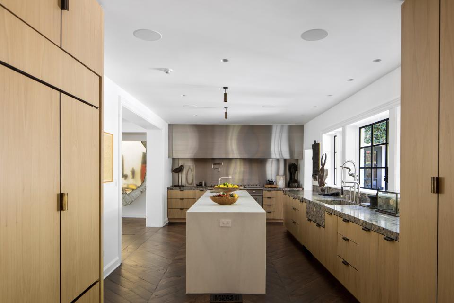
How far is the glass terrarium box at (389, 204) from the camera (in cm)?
313.3
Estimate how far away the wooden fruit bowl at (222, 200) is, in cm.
360.9
